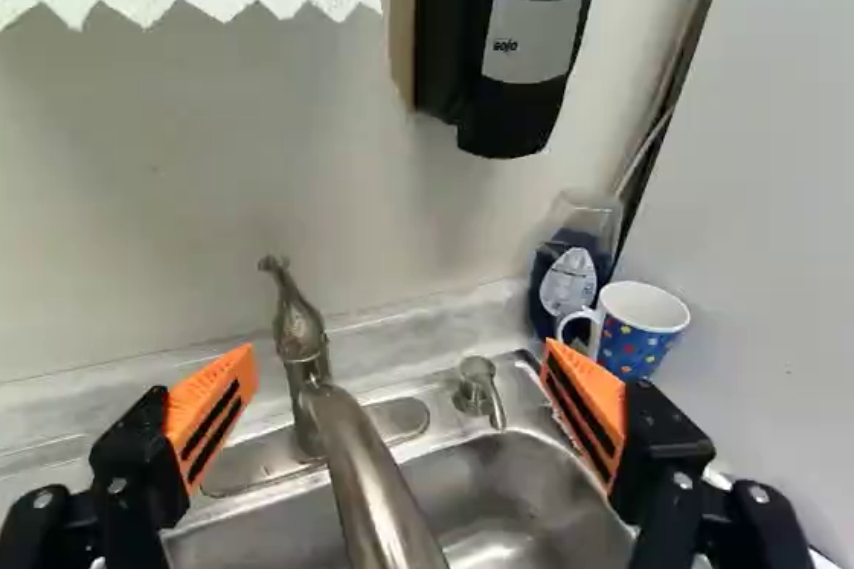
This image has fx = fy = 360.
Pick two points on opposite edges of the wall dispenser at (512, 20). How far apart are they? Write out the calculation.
Real span ≈ 13.1 cm
Edge pixels: (417, 18), (583, 22)
Span in the image = √((583 − 417)² + (22 − 18)²) = 166 px
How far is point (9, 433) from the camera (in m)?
0.381
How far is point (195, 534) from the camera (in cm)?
35.8
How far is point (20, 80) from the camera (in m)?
0.257
